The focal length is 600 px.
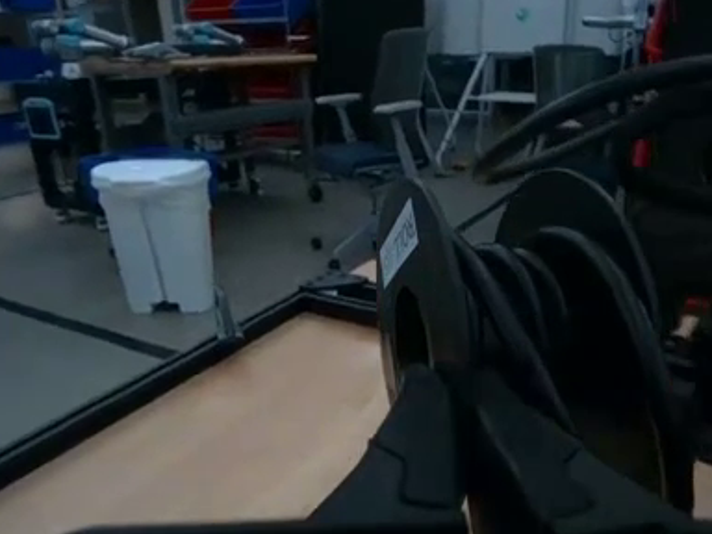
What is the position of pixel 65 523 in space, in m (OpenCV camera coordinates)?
(-0.191, 0.170, 0.402)

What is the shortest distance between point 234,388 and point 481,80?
189.95 inches

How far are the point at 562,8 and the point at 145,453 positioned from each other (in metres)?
4.808

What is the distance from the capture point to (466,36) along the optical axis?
4.905 meters

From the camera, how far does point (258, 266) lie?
123.75 inches

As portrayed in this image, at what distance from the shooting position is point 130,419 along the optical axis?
1.692ft

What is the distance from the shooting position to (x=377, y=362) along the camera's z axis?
58.9 cm

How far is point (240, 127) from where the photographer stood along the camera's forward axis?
3.589 m

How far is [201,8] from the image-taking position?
4.921m

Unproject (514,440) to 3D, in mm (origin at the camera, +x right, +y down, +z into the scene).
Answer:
(20, 22, 75)

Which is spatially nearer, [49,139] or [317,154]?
[317,154]

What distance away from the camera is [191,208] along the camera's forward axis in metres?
2.509

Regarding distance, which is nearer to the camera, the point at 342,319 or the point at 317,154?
the point at 342,319

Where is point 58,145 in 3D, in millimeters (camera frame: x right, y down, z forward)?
(-1748, -712, 3732)

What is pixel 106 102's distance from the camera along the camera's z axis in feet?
11.717

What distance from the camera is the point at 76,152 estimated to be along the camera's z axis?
372.5cm

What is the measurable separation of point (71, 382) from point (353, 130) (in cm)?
199.9

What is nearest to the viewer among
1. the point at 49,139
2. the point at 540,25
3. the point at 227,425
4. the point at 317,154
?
the point at 227,425

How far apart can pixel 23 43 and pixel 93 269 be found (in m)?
2.919

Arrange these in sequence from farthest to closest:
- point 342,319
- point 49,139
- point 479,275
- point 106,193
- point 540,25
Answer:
1. point 540,25
2. point 49,139
3. point 106,193
4. point 342,319
5. point 479,275

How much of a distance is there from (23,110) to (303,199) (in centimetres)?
176.6

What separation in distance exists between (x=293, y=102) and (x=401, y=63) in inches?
34.04

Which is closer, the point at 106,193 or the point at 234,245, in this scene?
the point at 106,193
